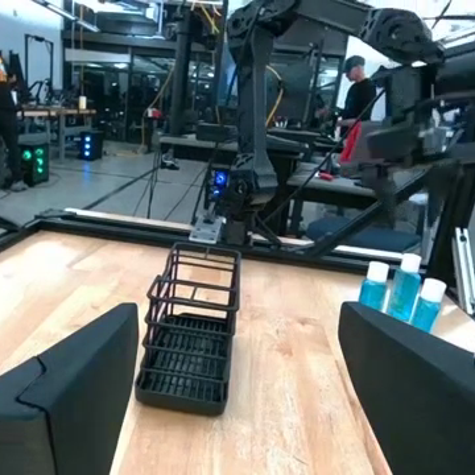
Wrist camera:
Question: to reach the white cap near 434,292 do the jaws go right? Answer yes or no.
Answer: Yes

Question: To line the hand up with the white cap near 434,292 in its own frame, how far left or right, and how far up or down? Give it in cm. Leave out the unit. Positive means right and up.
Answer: (24.4, -15.0)

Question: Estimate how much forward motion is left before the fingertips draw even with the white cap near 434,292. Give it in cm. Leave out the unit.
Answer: 31.1

